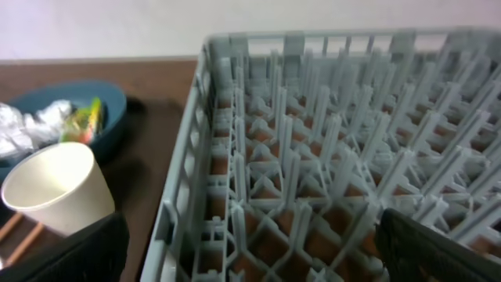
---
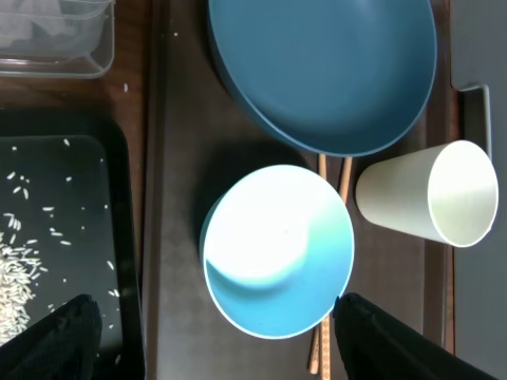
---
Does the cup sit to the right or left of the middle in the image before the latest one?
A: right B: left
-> B
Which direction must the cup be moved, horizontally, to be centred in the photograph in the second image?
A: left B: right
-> A
